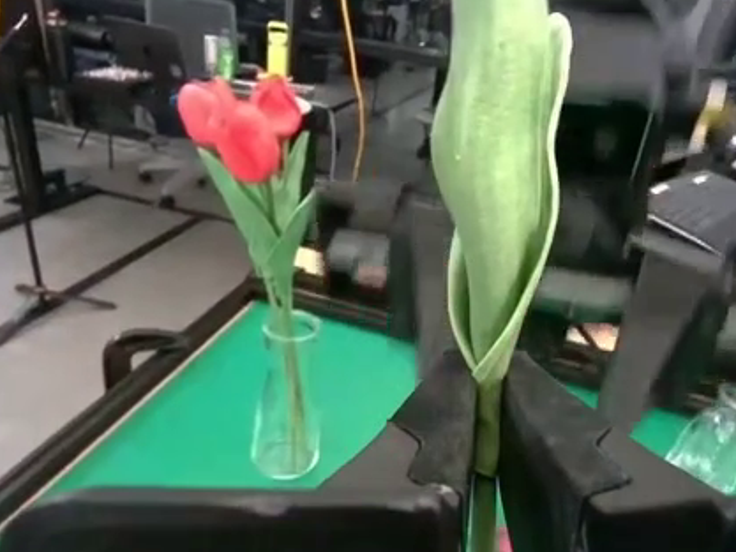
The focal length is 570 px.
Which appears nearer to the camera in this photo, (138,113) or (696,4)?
(696,4)

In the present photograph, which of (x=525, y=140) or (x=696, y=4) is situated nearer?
(x=525, y=140)

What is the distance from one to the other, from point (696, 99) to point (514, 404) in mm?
133

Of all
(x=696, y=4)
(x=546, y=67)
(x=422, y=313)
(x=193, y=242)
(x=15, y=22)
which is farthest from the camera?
(x=193, y=242)

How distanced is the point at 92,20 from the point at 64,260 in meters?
0.95

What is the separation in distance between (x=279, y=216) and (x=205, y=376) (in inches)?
12.04

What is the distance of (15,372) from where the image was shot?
1.84 meters

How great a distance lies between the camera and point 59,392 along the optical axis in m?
1.78

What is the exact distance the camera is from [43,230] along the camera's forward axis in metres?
2.68

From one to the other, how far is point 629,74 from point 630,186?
0.119ft

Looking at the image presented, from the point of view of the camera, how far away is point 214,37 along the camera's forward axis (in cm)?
238.8

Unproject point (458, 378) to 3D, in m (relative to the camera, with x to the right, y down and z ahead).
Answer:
(0.014, 0.016, 0.090)

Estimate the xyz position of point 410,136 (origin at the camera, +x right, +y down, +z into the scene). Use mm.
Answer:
(269, -858, 3517)

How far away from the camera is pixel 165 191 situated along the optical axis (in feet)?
10.32

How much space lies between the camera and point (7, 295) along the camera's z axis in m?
2.19

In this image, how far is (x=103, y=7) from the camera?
3.34 metres

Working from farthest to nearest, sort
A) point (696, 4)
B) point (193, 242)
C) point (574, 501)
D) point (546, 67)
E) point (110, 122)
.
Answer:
point (110, 122), point (193, 242), point (696, 4), point (546, 67), point (574, 501)

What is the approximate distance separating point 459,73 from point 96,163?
12.209ft

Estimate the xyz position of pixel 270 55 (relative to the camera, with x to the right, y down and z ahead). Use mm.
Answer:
(-377, -871, 2299)

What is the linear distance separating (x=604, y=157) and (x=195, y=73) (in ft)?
7.78

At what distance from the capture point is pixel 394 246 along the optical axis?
0.19 m

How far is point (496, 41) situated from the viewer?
89 mm

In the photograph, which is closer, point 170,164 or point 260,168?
point 260,168
